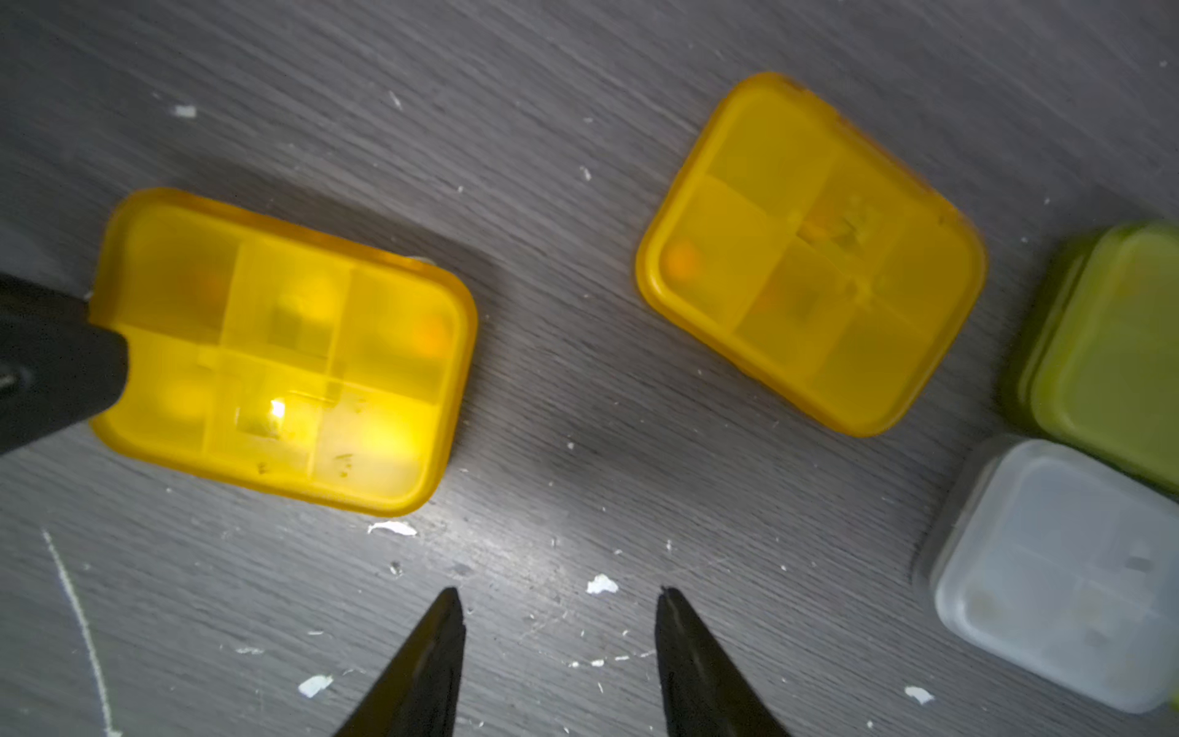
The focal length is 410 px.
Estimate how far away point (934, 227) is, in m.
0.118
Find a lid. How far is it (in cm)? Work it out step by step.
Position in the image: (300, 341)
Edge pixels: (237, 483), (309, 230)
Size in the image = √((309 − 237)² + (483 − 230)²) = 263 px
Actual size ≈ 6.8 cm
Depth = focal length × actual size / size in the image = 410 × 6.8 / 263 = 10.6 cm
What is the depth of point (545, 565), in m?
0.144
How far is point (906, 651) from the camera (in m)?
0.157
